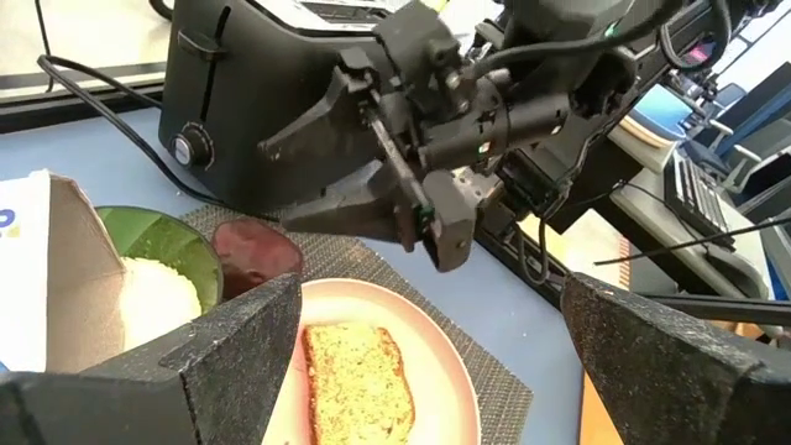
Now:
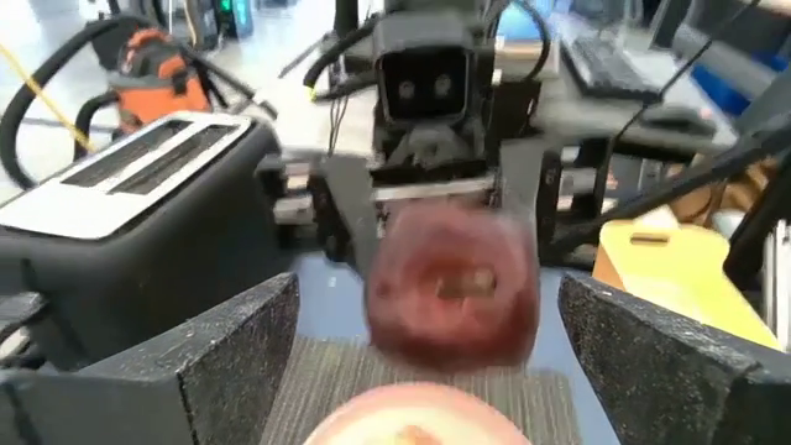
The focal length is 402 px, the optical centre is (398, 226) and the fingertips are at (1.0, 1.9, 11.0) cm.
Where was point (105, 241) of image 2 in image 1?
[289, 29]
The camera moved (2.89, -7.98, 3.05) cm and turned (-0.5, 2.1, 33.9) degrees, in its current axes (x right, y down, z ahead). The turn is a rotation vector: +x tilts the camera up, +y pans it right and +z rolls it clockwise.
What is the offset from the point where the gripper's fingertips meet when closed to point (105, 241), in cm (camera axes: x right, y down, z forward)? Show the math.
Same point in image 1: (289, 29)
Lens distortion: small
With the camera's turn undone = (289, 29) rotated by (0.5, -2.1, -33.9) degrees = (179, 122)
Disparity in y = 122 - 241 = -119 px
Pixels from centre = 122 - 226 = -104 px
Depth = (focal length · move down - pixels from centre · move ahead) / disparity = (402 · (-7.98) - (-104) · 3.05) / (-119) = (-3207.96 - (-317.2)) / (-119) = -2890.76 / (-119) = 24.3 cm
Right of the camera ≈ -18.0 cm
Down from the camera ≈ 0.9 cm
From the fingertips = (right, down, depth) - fingertips = (-18.0, 0.9, 24.3) - (1.0, 1.9, 11.0) = (-19.0, -1.0, 13.3) cm
Would the fingertips close on that exact spot? no
